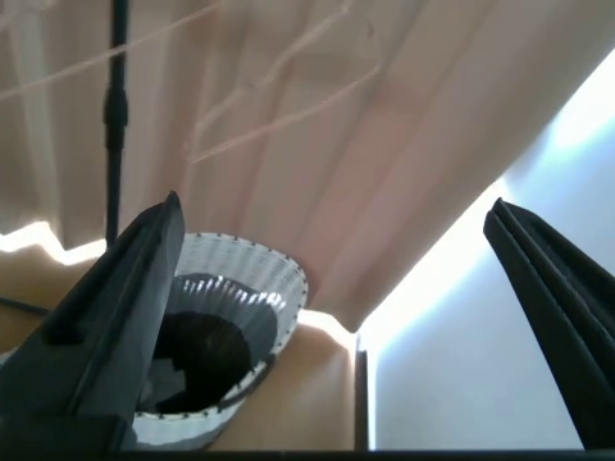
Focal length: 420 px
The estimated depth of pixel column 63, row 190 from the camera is 100.0cm.
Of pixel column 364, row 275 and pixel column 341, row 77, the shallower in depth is pixel column 341, row 77.
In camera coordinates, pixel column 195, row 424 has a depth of 64.6cm.
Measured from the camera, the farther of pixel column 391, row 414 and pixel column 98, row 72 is pixel column 391, row 414.
